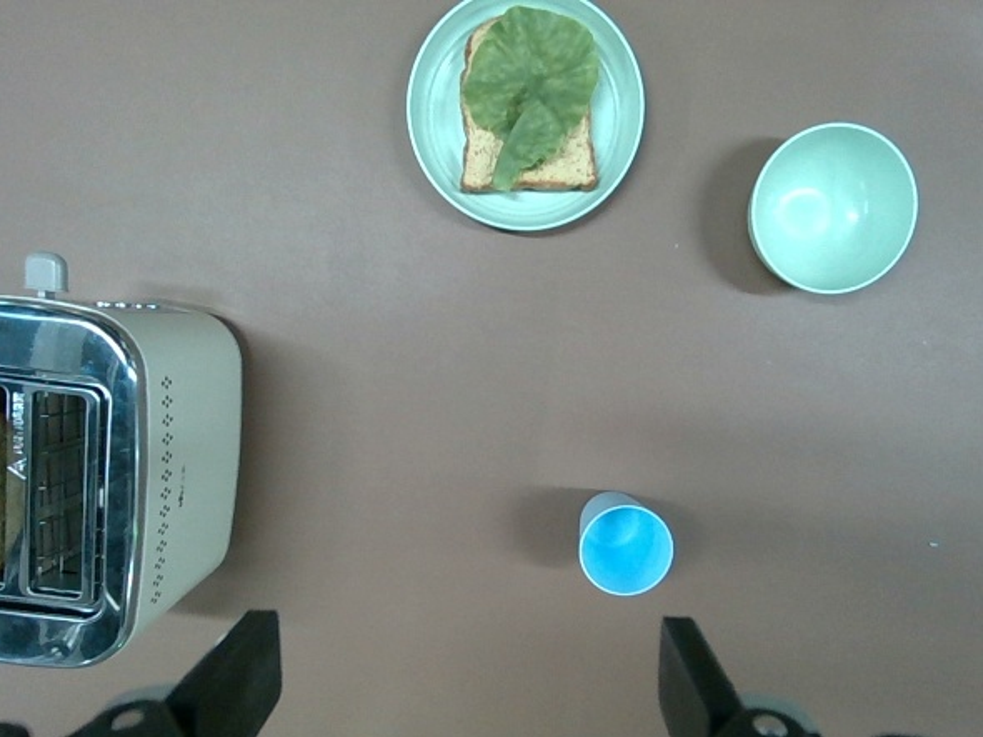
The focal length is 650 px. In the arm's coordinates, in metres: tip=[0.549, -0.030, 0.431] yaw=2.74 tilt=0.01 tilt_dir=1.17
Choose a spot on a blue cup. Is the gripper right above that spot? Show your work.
Blue cup: at (627, 542)
Where the gripper would land: (501, 430)
Offset right in the image: about 0.112 m
Offset up in the image: about -0.103 m
Image right, in the arm's axes = (cos(yaw), sin(yaw)) = (cos(2.74), sin(2.74)) = (-0.920, 0.391)
Image up, in the arm's axes = (-sin(yaw), cos(yaw)) = (-0.391, -0.920)
Move = offset right * image right + offset up * image up = 0.112 * (-0.920, 0.391) + (-0.103) * (-0.391, -0.920) = (-0.063, 0.139) m
New position = tip + move = (0.549, -0.030) + (-0.063, 0.139) = (0.486, 0.109) m
Distance to move = sqrt((-0.063)^2 + 0.139^2) = 0.153 m
Lined up (within 0.02 m)? 0.153 >= 0.02, so no
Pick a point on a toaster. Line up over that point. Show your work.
Toaster: at (109, 401)
Where the gripper would land: (501, 430)
Offset right in the image: about -0.250 m
Offset up in the image: about 0.048 m
Image right, in the arm's axes = (cos(yaw), sin(yaw)) = (cos(2.74), sin(2.74)) = (-0.920, 0.391)
Image up, in the arm's axes = (-sin(yaw), cos(yaw)) = (-0.391, -0.920)
Move = offset right * image right + offset up * image up = -0.250 * (-0.920, 0.391) + 0.048 * (-0.391, -0.920) = (0.211, -0.142) m
New position = tip + move = (0.549, -0.030) + (0.211, -0.142) = (0.760, -0.172) m
Distance to move = sqrt(0.211^2 + (-0.142)^2) = 0.254 m
Lined up already (within 0.02 m)? 0.254 >= 0.02, so no
